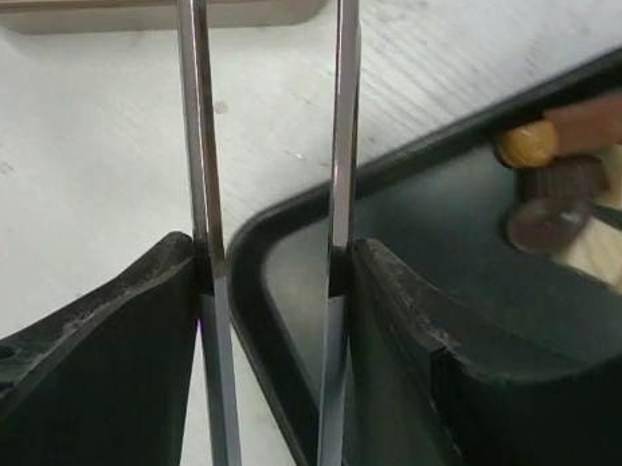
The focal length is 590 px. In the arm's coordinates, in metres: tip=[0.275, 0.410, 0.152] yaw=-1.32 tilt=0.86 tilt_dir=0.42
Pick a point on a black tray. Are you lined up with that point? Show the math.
Black tray: pixel (435, 188)
Where the gripper would land if it went straight down: (325, 208)
Error right in the image ≈ 0.052 m
Error up in the image ≈ 0.009 m
Image right, in the arm's axes = (cos(yaw), sin(yaw)) = (cos(-1.32), sin(-1.32)) = (0.248, -0.969)
Image up, in the arm's axes = (-sin(yaw), cos(yaw)) = (0.969, 0.248)
Move = error right × image right + error up × image up = 0.052 × (0.248, -0.969) + 0.009 × (0.969, 0.248) = (0.022, -0.048) m
Target = tip + move = (0.275, 0.410) + (0.022, -0.048) = (0.297, 0.362) m
Length of the move = √(0.022² + (-0.048)²) = 0.053 m
Lined up (within 0.02 m)? 0.053 ≥ 0.02, so no
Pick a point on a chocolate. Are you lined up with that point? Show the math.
Chocolate: pixel (594, 124)
Where the gripper would land if it went straight down: (325, 208)
Error right in the image ≈ 0.117 m
Error up in the image ≈ 0.039 m
Image right, in the arm's axes = (cos(yaw), sin(yaw)) = (cos(-1.32), sin(-1.32)) = (0.248, -0.969)
Image up, in the arm's axes = (-sin(yaw), cos(yaw)) = (0.969, 0.248)
Move = error right × image right + error up × image up = 0.117 × (0.248, -0.969) + 0.039 × (0.969, 0.248) = (0.067, -0.104) m
Target = tip + move = (0.275, 0.410) + (0.067, -0.104) = (0.342, 0.306) m
Length of the move = √(0.067² + (-0.104)²) = 0.124 m
Lined up (within 0.02 m)? 0.124 ≥ 0.02, so no
